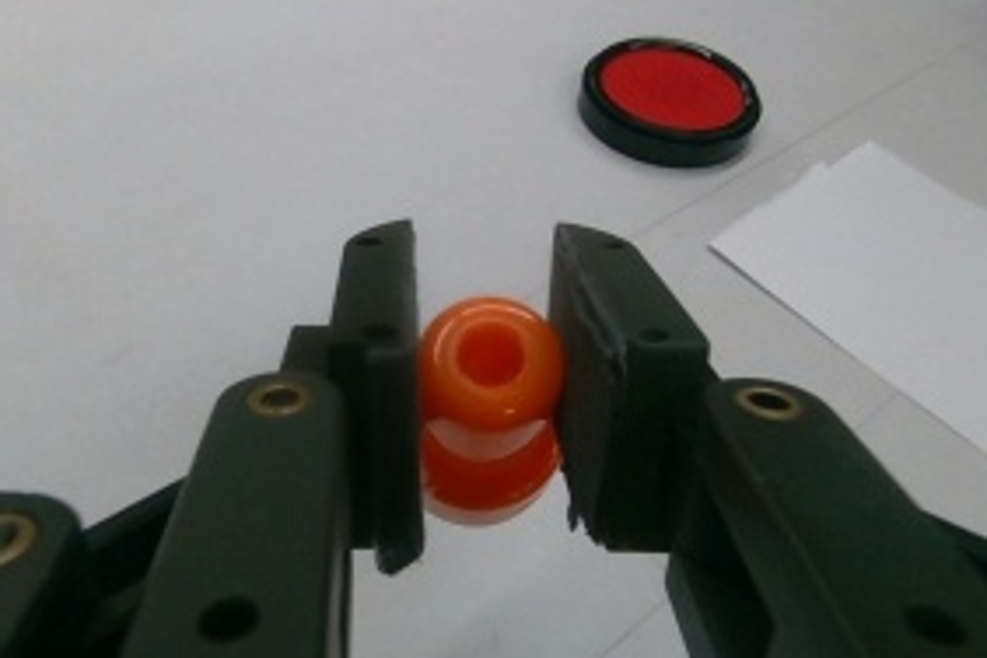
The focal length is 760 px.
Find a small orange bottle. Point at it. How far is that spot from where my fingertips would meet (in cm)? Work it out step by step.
Where the fingertips would meet: at (464, 327), depth ≈ 10.8 cm
Small orange bottle: at (488, 344), depth ≈ 10.6 cm
Ahead = object depth - fingertip depth = 10.6 - 10.8 = -0.2 cm
Right of the fingertips ≈ 0.3 cm
Down from the fingertips ≈ 0.2 cm
Total distance = sqrt(ahead^2 + right^2 + down^2) = sqrt((-0.2)^2 + 0.3^2 + 0.2^2) = 0.4 cm
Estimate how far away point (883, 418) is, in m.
0.217
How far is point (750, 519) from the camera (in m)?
0.068
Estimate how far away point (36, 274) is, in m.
0.230
